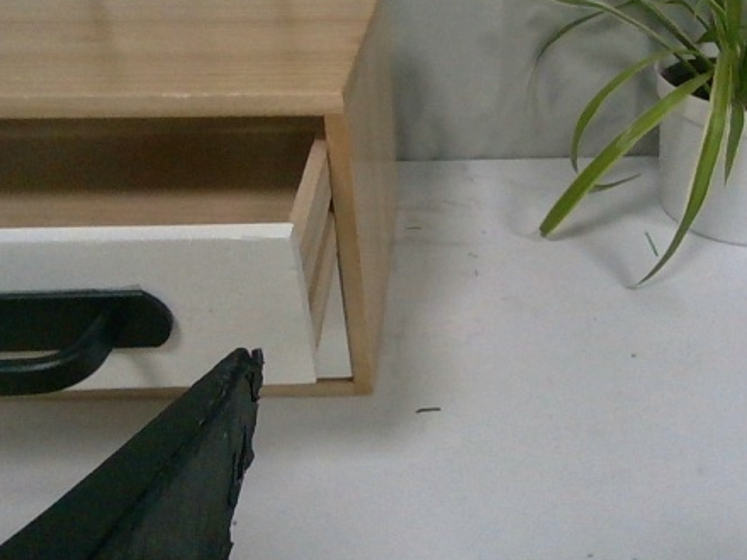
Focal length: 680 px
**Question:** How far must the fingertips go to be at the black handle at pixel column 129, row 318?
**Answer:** about 21.0 cm

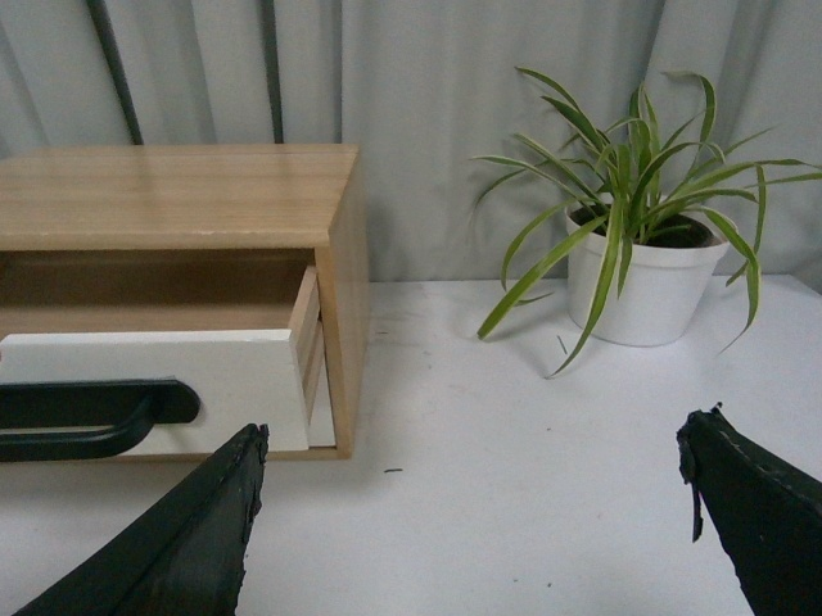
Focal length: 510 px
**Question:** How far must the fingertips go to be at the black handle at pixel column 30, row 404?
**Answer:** about 25.8 cm

